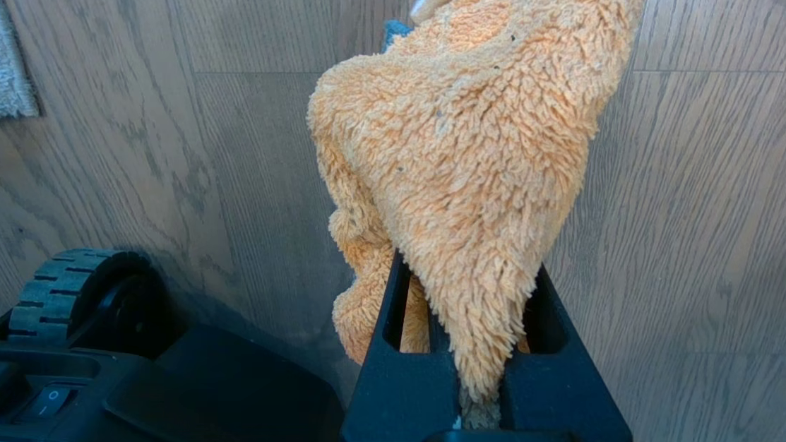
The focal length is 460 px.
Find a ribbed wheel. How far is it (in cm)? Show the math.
Location: (62, 294)
Edge pixels: (45, 262), (90, 313)
Size in the image = √((90 − 45)² + (313 − 262)²) = 68 px
Actual size ≈ 6.1 cm
Distance from the camera = focal length × actual size ÷ size in the image = 460 × 6.1 ÷ 68 = 41.3 cm
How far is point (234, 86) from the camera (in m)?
0.407
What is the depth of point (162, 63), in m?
0.400
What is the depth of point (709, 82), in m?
0.391
